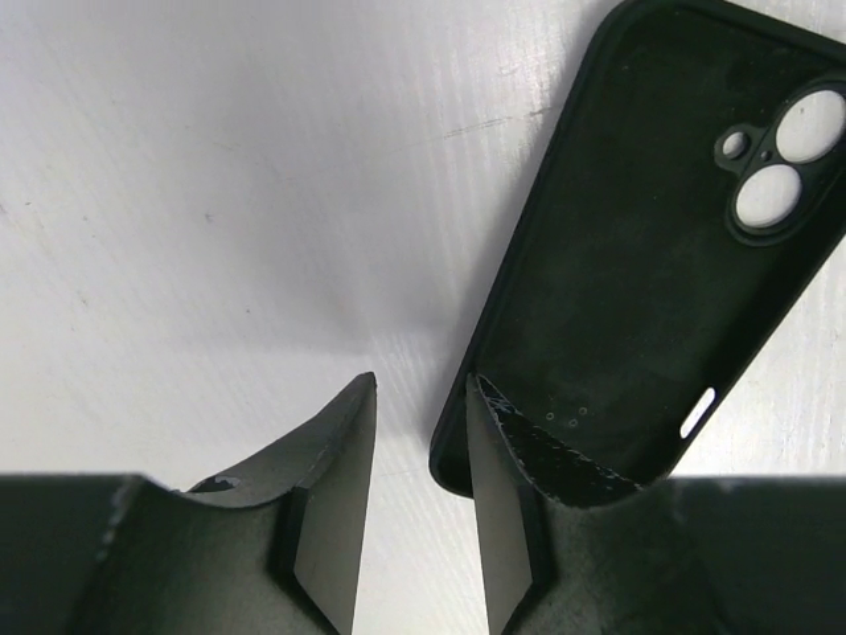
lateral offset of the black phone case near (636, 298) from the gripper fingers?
right 6 cm
